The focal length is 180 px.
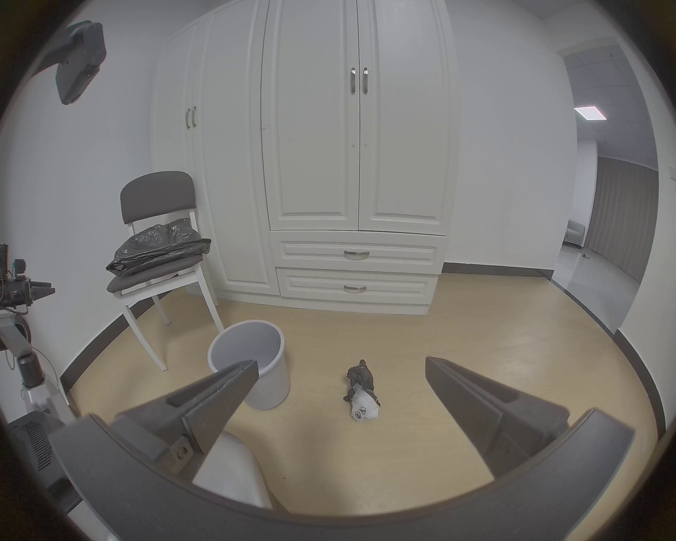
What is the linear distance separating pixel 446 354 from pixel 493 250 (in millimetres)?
1143

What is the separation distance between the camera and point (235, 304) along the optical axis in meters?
1.02

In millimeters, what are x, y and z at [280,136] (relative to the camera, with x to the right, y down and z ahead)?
(-226, -537, 608)

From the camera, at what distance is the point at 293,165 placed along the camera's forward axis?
25.99 inches

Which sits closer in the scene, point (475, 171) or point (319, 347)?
point (319, 347)

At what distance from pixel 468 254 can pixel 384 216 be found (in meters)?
1.06

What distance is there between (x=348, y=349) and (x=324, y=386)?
7.82 inches

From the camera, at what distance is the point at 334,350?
739 millimetres

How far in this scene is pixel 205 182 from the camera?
2.353ft

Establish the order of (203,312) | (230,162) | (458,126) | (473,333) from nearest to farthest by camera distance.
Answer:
(458,126), (230,162), (473,333), (203,312)

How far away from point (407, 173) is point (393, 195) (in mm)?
102

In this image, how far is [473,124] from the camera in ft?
2.88

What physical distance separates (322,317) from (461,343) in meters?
0.70

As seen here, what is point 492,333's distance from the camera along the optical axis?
748 mm

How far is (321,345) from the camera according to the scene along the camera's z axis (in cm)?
76.7

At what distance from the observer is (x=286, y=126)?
58.9 centimetres

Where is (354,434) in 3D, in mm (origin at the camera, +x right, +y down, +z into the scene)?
(50, 487, 429)

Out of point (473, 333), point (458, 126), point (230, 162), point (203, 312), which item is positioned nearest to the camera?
point (458, 126)

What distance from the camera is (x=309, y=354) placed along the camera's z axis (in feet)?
2.35

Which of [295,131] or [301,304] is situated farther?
[301,304]

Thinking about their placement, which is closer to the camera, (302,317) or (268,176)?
(268,176)

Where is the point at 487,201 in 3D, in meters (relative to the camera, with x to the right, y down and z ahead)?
(1.135, -0.523, 1.093)

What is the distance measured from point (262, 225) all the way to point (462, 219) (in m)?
1.36
